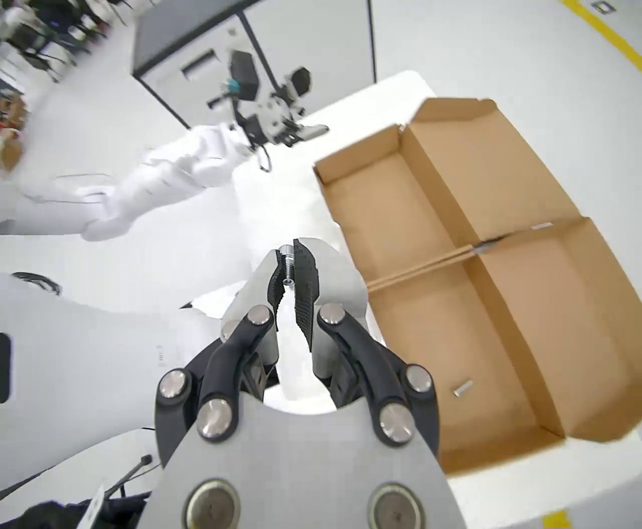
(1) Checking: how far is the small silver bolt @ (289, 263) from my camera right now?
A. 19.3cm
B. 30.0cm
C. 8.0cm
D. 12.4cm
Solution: D. 12.4cm
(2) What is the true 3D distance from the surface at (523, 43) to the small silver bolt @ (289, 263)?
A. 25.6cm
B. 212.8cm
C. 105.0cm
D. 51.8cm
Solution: B. 212.8cm
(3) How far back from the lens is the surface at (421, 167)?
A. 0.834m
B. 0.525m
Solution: B. 0.525m
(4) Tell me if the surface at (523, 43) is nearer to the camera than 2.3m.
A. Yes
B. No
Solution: A. Yes
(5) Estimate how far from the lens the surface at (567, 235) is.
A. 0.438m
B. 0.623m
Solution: A. 0.438m
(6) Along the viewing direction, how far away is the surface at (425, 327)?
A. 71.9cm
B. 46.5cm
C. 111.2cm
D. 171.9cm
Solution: B. 46.5cm
